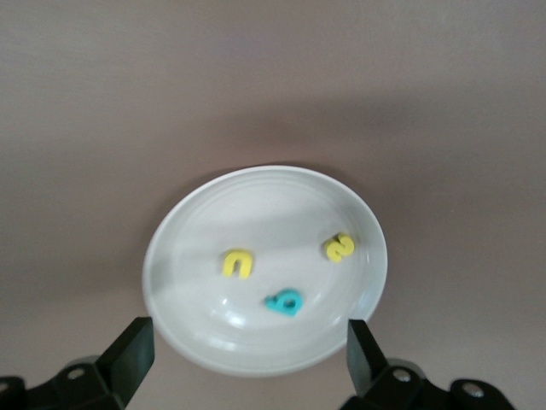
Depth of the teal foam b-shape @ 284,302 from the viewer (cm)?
Approx. 30.6cm
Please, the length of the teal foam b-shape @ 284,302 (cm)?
Approx. 3.4cm
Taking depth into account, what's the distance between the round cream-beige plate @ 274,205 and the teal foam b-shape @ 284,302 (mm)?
Approx. 97mm
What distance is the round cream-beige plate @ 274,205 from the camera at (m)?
Approx. 0.270m
